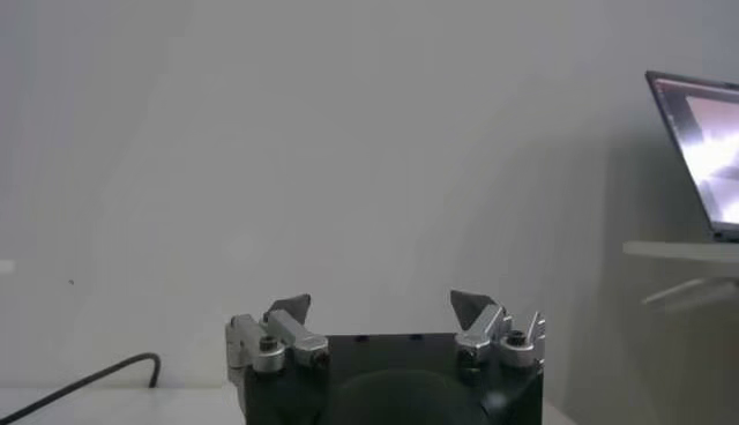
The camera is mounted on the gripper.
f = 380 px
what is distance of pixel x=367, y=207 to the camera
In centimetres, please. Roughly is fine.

approximately 53 centimetres

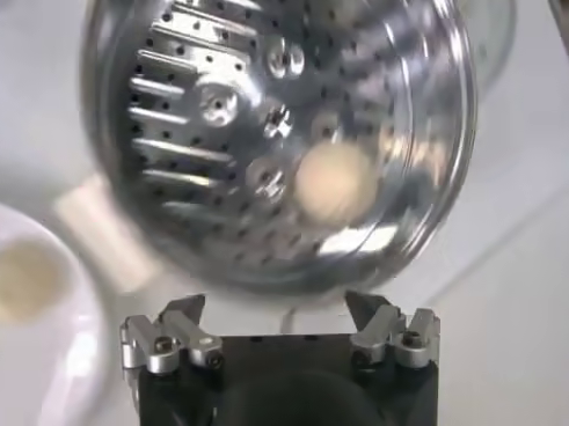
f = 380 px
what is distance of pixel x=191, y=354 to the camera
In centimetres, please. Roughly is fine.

approximately 14 centimetres

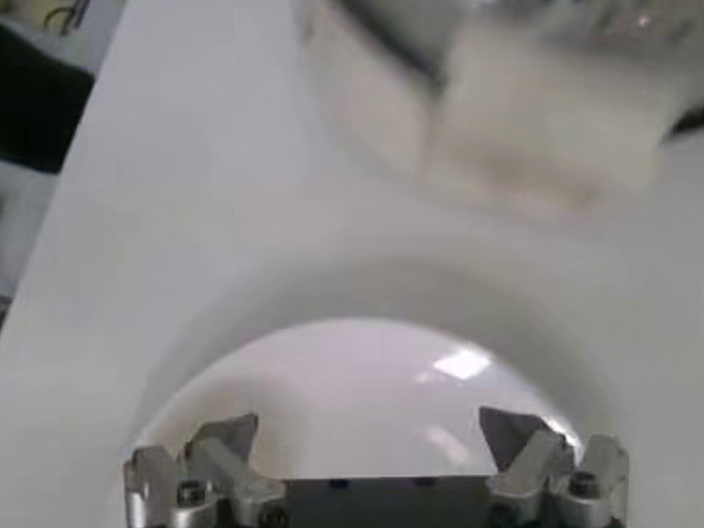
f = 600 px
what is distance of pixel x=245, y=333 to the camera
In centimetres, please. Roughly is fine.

approximately 39 centimetres

